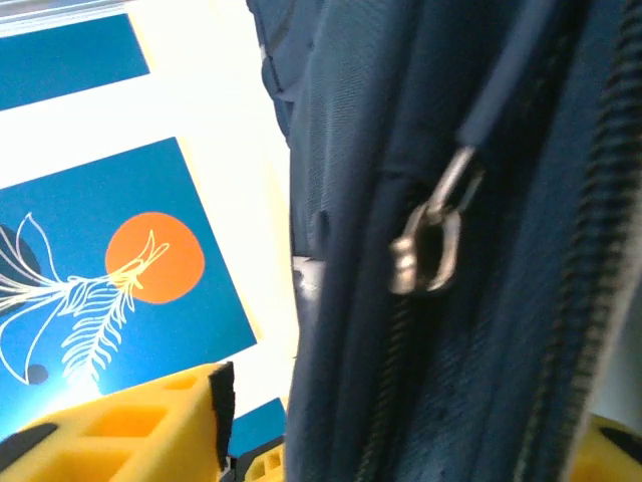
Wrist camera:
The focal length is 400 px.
- How far is the spot at (x=136, y=314) from the spot at (x=266, y=400)?
Options: 11.8 in | 24.6 in | 51.5 in
- 11.8 in
- Estimate the distance from the camera to the spot at (x=167, y=64).
Options: 18.0 in | 25.8 in | 12.6 in
- 25.8 in
- How far back from the lens is the spot at (x=48, y=59)?
Options: 23.7 in | 13.1 in | 7.2 in
- 23.7 in
- Is the separation between the spot at (x=147, y=324) and the camera under 10 in?
Options: No | Yes
- No
- Along the viewing direction, how far away is the spot at (x=266, y=400)?
Options: 30.7 in | 55.2 in
- 30.7 in
- Can you tell how far the spot at (x=136, y=314) is from the camera?
Options: 26.9 in | 13.9 in | 3.7 in | 7.2 in
- 26.9 in
- The spot at (x=123, y=316) from the spot at (x=167, y=64), distance?
Options: 8.4 in | 17.1 in
- 17.1 in
